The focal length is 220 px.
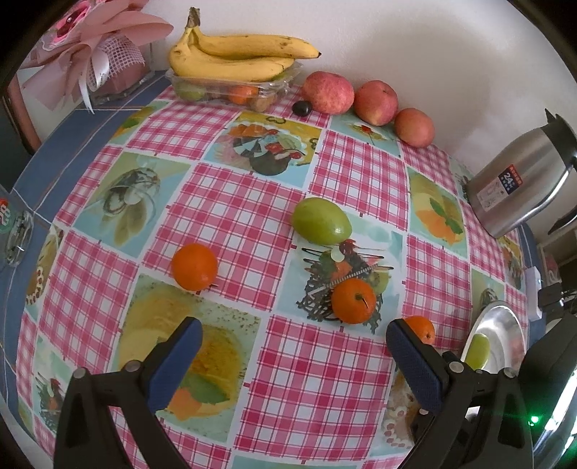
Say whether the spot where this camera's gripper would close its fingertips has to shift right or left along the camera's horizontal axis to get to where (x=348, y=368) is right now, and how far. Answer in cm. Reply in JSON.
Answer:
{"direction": "right", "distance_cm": 4.7}

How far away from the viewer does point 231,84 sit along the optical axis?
0.712ft

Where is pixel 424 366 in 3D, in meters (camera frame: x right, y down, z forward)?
(0.053, 0.045, 0.069)

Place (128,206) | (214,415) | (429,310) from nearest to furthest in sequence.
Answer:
(214,415) < (128,206) < (429,310)

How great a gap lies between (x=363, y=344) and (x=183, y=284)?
0.155 metres

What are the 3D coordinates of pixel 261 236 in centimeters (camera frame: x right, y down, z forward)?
(-2.7, -1.5, 19.4)

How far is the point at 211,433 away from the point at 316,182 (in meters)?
0.258

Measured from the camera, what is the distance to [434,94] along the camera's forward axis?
0.822ft

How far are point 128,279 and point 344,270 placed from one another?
0.196m

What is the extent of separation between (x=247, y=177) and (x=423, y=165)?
0.271 m

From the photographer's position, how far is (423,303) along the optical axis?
20.0cm

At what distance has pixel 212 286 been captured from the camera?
16.9 centimetres

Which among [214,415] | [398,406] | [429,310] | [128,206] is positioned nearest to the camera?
[214,415]

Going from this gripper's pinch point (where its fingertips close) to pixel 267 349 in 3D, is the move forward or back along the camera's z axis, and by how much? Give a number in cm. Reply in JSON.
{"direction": "forward", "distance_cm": 3.0}

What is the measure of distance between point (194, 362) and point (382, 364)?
160 mm

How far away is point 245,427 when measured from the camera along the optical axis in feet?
0.430

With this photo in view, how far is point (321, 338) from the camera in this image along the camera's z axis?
0.561 feet

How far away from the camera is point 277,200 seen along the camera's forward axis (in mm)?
211

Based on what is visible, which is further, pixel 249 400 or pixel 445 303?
pixel 445 303

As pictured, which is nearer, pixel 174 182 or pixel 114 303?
pixel 114 303

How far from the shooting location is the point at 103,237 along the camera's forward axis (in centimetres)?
16.0

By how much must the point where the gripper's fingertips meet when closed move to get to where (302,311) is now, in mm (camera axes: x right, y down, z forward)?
(8, 12, 46)

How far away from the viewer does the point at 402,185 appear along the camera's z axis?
0.830 ft

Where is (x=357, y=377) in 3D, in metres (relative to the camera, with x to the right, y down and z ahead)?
(0.056, 0.106, 0.163)

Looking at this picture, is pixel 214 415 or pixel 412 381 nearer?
pixel 412 381

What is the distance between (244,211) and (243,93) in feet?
0.588

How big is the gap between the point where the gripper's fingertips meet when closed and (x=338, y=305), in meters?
0.049
